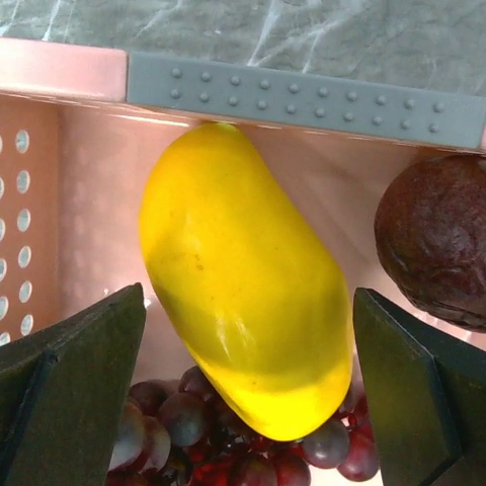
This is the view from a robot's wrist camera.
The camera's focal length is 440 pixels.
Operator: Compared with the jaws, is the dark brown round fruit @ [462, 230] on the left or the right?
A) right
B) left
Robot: A) right
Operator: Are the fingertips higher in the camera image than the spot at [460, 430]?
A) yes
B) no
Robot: A) yes
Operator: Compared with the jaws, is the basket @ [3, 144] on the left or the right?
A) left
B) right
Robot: A) left
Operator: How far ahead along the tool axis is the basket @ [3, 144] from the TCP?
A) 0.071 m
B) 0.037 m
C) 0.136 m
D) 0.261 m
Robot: B) 0.037 m
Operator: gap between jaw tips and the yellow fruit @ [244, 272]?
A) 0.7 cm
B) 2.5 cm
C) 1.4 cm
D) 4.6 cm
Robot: B) 2.5 cm
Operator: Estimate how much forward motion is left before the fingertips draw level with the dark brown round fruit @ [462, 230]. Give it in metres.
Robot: 0.008 m.
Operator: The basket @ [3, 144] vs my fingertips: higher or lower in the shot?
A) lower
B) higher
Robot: B) higher
